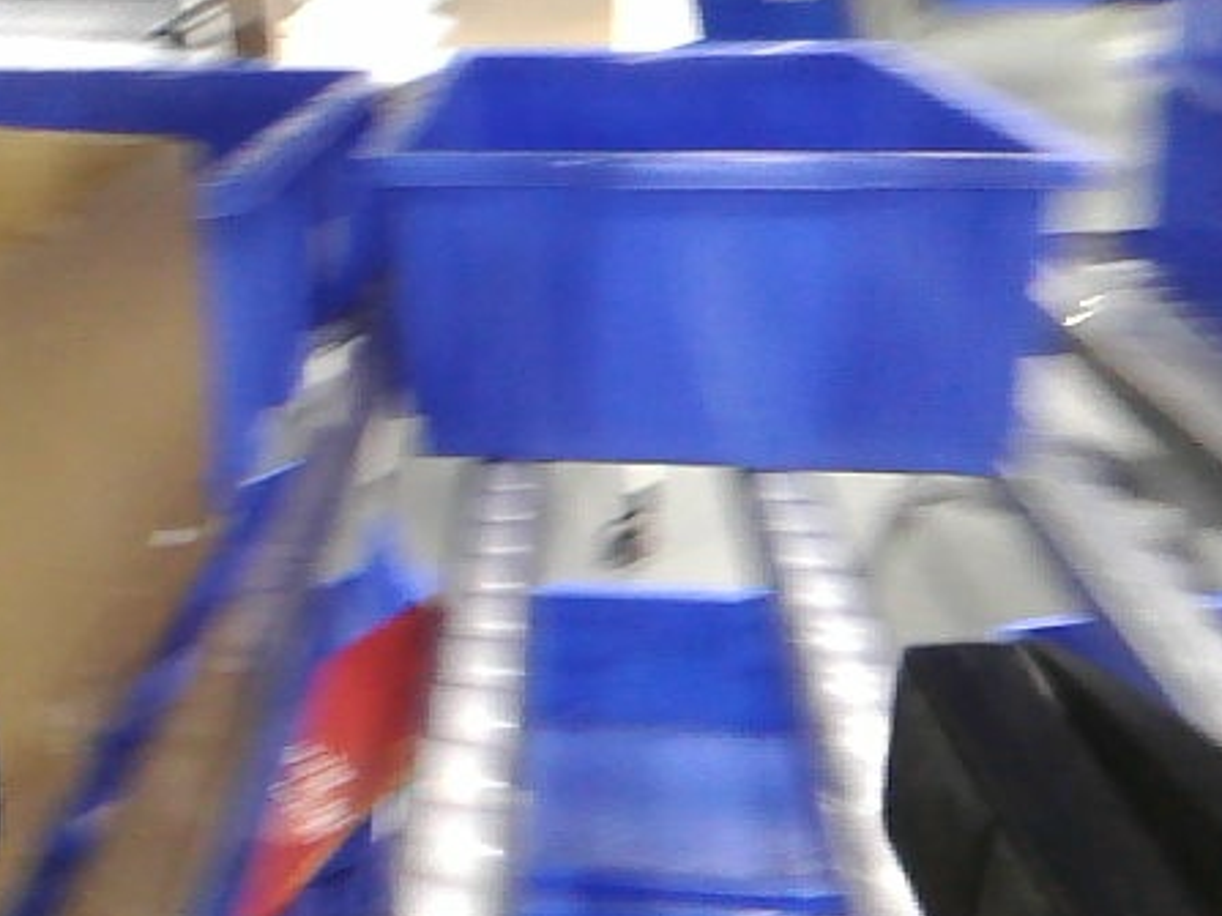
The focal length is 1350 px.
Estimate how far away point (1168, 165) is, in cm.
93.3
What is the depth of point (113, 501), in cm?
49.1
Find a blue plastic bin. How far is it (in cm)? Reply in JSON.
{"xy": [753, 258], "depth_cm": 68.3}
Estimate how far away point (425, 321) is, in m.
0.720
